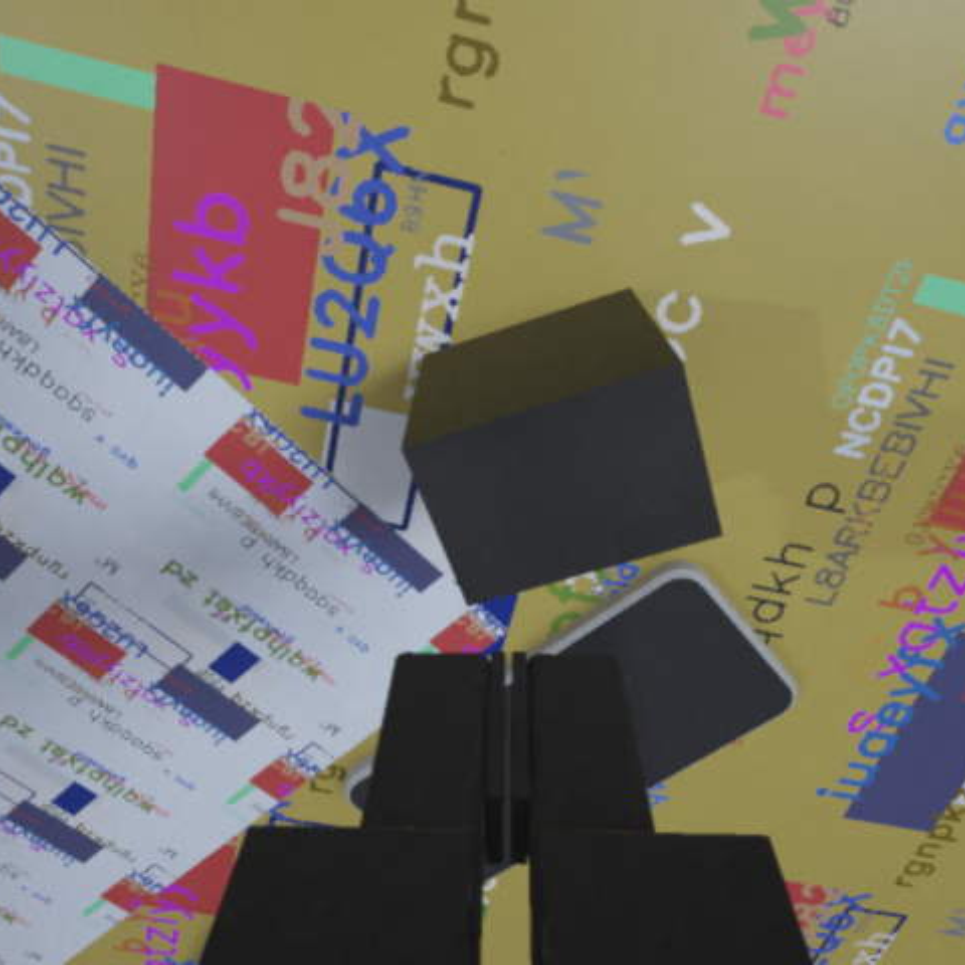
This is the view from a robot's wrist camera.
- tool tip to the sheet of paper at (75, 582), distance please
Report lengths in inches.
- 7.0 inches
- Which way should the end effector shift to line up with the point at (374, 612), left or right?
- left
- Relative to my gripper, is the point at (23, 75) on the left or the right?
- left
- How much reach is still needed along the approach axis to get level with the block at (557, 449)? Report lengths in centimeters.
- 5.1 centimeters
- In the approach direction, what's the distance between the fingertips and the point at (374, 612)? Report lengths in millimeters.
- 111 millimeters
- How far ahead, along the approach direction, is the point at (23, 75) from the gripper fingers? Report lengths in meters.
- 0.107 meters
